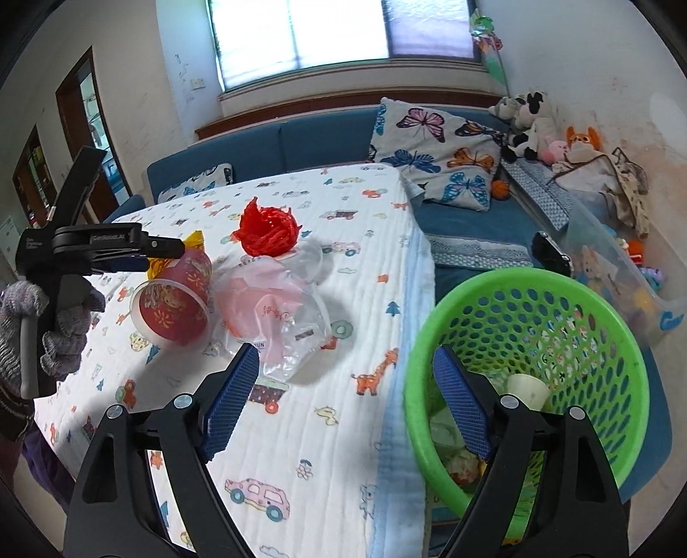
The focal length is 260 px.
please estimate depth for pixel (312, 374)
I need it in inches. 8.3
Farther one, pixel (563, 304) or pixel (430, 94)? pixel (430, 94)
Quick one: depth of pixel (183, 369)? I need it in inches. 8.8
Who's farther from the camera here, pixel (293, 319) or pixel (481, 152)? pixel (481, 152)
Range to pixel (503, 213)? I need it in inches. 35.4
